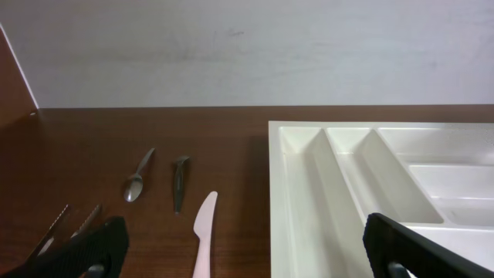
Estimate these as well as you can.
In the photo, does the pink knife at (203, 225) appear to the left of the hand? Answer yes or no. yes
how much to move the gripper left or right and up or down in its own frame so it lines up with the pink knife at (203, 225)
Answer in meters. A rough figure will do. 0.05 left, 0.16 down
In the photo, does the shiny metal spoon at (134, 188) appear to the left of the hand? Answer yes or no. yes
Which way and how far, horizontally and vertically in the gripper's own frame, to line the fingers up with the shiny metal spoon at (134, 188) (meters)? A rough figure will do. 0.16 left, 0.15 down
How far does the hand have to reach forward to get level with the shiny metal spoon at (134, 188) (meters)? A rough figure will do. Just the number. 0.22
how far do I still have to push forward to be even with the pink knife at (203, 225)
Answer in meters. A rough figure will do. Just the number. 0.16
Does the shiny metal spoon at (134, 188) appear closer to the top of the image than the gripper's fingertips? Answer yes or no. yes
